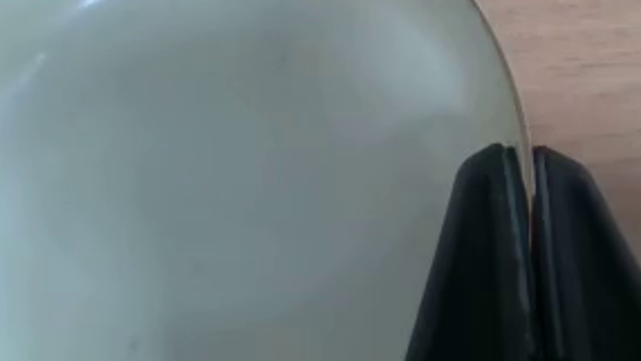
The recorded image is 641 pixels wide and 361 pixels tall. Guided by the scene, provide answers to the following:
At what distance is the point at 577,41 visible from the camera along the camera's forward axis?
14.8cm

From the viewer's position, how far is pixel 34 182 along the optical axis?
0.178m

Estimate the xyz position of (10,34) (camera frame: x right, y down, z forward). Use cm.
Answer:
(-6.7, -3.2, 17.9)

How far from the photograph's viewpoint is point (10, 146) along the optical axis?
180 mm

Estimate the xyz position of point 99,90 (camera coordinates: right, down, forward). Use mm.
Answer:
(-48, -20, 178)

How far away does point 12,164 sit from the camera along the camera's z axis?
0.589ft

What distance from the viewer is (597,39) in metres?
0.146

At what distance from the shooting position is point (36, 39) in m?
0.179

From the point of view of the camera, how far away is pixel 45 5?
0.581ft

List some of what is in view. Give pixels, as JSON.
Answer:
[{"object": "small pale dish", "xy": [137, 216]}]

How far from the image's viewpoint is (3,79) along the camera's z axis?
0.593 ft
